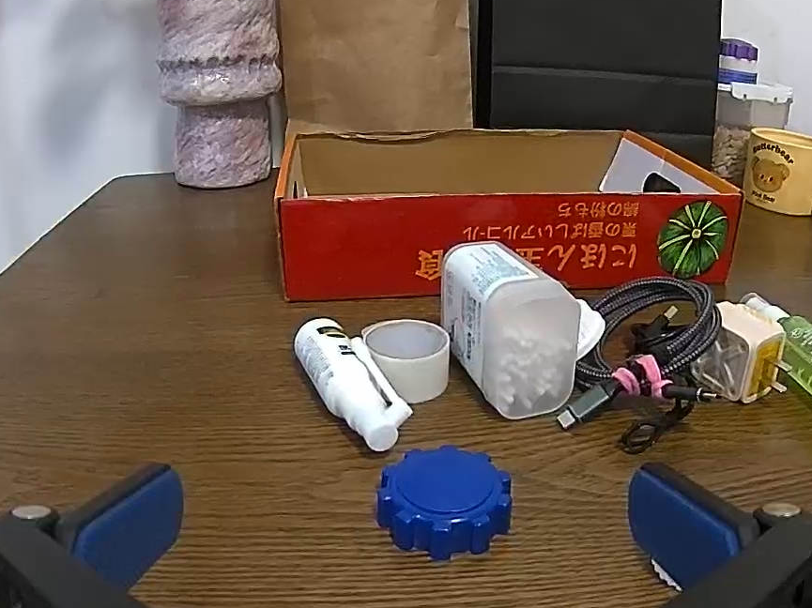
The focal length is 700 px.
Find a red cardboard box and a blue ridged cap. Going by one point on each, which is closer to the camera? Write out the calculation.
Red cardboard box: pixel (366, 210), depth ≈ 43.6 cm
Blue ridged cap: pixel (439, 502), depth ≈ 25.8 cm
Comparison: 25.8 < 43.6
Closer to the camera: blue ridged cap
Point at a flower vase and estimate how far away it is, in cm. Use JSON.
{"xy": [221, 49], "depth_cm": 64.9}
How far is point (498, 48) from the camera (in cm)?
67.6
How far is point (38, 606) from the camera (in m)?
0.072
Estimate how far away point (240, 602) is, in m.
0.231
